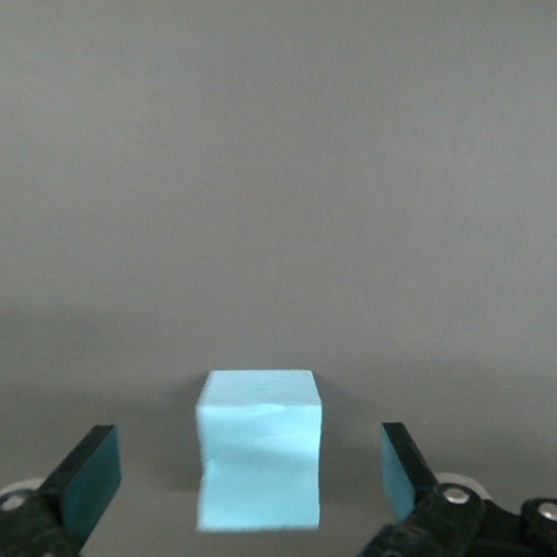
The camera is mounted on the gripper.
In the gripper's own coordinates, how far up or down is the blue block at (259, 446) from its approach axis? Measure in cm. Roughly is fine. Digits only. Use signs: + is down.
2

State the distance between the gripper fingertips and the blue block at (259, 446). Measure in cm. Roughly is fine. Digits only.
6

